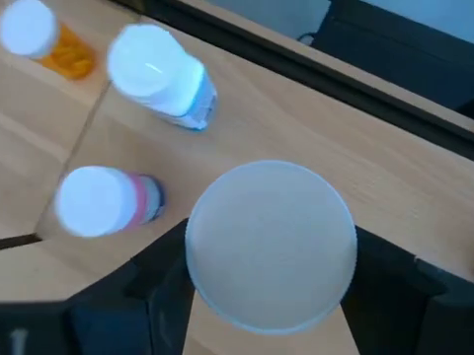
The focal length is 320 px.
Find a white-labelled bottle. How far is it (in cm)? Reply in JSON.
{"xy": [158, 75], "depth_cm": 16.1}
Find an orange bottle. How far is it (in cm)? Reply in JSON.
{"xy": [38, 38], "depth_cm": 23.9}
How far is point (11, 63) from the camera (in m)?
0.313
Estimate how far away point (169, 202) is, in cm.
24.1
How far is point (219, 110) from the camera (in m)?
0.240
